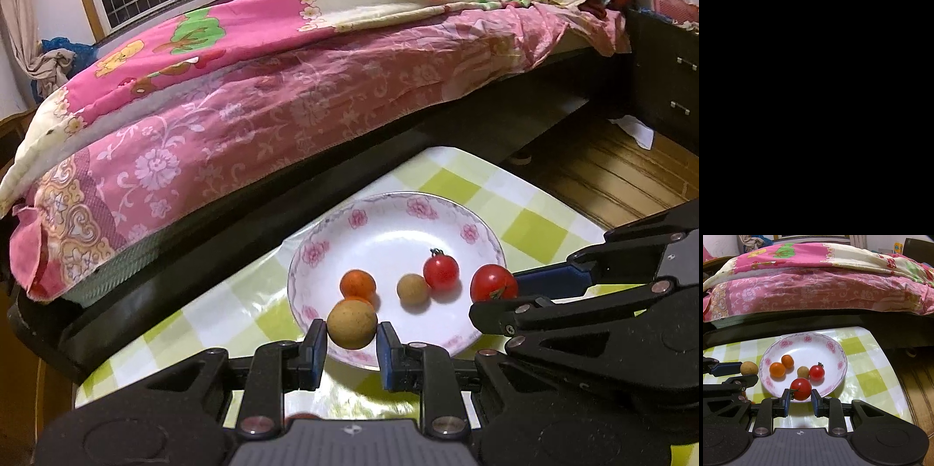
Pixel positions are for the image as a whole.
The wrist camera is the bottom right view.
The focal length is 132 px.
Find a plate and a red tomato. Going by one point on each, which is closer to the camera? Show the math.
Plate: pixel (842, 367), depth ≈ 24.6 cm
Red tomato: pixel (801, 389), depth ≈ 13.5 cm
Compare the depths: 13.5 < 24.6
Closer to the camera: red tomato
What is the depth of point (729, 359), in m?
0.34
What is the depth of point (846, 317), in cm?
33.5
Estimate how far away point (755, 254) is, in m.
0.33
